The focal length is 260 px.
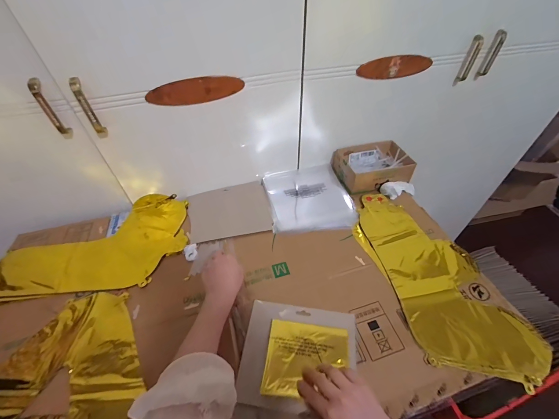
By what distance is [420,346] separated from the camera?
1.534 feet

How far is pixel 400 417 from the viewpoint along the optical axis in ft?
1.33

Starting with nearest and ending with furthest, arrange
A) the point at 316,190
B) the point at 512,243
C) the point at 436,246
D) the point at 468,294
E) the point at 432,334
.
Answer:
1. the point at 432,334
2. the point at 468,294
3. the point at 436,246
4. the point at 316,190
5. the point at 512,243

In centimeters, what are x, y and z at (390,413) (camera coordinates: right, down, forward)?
(17.5, 32.2, 41.0)

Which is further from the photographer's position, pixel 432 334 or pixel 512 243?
pixel 512 243

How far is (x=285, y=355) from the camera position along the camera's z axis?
1.460 feet

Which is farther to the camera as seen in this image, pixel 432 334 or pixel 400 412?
pixel 432 334

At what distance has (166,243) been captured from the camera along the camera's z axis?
617 mm

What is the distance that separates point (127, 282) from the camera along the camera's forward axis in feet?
1.78

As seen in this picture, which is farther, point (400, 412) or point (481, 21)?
point (481, 21)

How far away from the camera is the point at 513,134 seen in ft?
3.45

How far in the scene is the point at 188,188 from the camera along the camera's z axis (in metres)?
0.72

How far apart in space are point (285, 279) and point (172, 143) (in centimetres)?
43.1

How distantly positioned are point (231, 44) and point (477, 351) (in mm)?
807

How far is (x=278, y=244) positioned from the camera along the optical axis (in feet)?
2.00

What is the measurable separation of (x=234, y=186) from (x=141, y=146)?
0.807 feet

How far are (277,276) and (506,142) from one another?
3.844ft

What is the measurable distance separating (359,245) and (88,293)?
1.908 ft

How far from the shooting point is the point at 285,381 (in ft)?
1.38

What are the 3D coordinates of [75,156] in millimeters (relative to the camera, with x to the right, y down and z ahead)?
(-459, -120, 600)

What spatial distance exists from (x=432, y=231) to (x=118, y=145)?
75.9 cm

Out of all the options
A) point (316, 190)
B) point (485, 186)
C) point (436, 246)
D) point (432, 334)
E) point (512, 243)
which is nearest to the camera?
point (432, 334)

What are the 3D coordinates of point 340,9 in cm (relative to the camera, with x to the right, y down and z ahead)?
(12.6, -41.9, 55.3)
